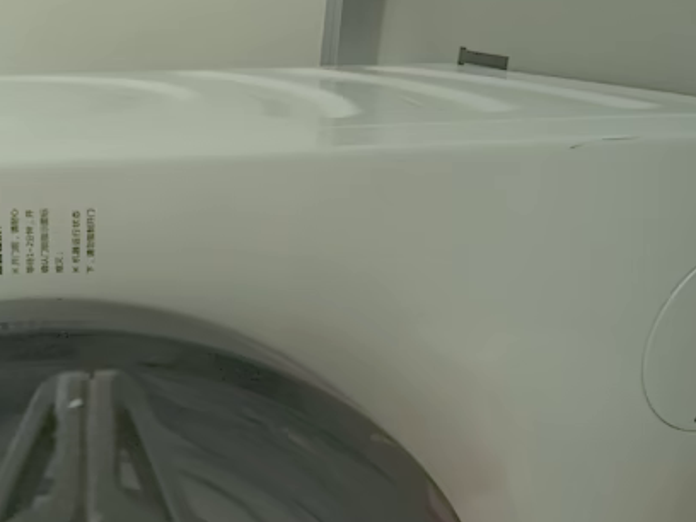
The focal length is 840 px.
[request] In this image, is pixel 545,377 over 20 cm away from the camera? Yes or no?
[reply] Yes.
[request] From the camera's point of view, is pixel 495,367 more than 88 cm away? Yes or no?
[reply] No.
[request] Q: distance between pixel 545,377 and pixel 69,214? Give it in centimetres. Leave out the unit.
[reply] 27.2
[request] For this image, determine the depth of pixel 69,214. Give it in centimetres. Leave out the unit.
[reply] 36.4
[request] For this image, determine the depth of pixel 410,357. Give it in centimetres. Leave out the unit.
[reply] 45.2
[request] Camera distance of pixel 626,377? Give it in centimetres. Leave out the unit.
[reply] 51.0
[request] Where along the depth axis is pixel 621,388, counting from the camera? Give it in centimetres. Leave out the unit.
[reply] 51.0
